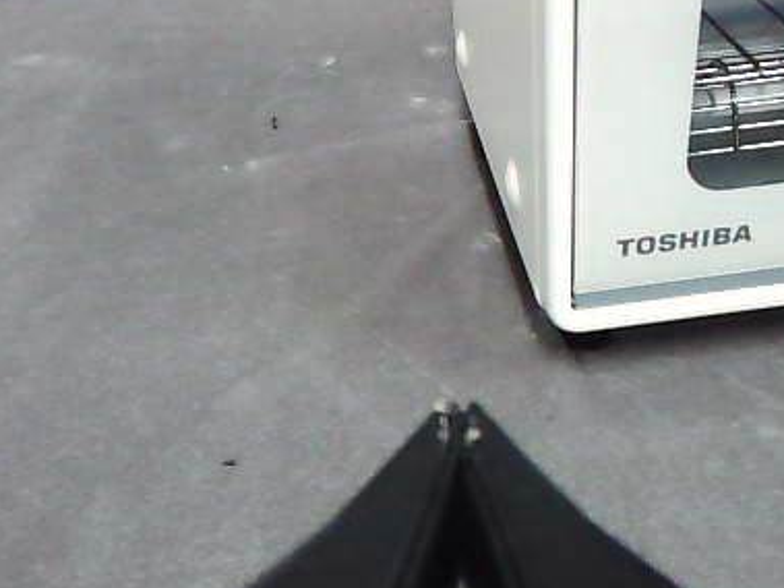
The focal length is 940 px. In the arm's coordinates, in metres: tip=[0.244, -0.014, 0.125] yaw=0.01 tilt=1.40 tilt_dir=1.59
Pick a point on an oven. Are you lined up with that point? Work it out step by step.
Oven: at (650, 162)
Going straight down, the gripper lands: below the picture
Gap right in the picture ≈ 0.049 m
Gap up in the picture ≈ 0.134 m
Picture right, in the arm's axes = (cos(yaw), sin(yaw)) = (cos(0.01), sin(0.01)) = (1.000, 0.010)
Picture up, in the arm's axes = (-sin(yaw), cos(yaw)) = (-0.010, 1.000)
Move = gap right × picture right + gap up × picture up = 0.049 × (1.000, 0.010) + 0.134 × (-0.010, 1.000) = (0.048, 0.134) m
Target = tip + move = (0.244, -0.014) + (0.048, 0.134) = (0.292, 0.120) m
Length of the move = √(0.048² + 0.134²) = 0.142 m
Lined up (within 0.02 m)? 0.142 ≥ 0.02, so no
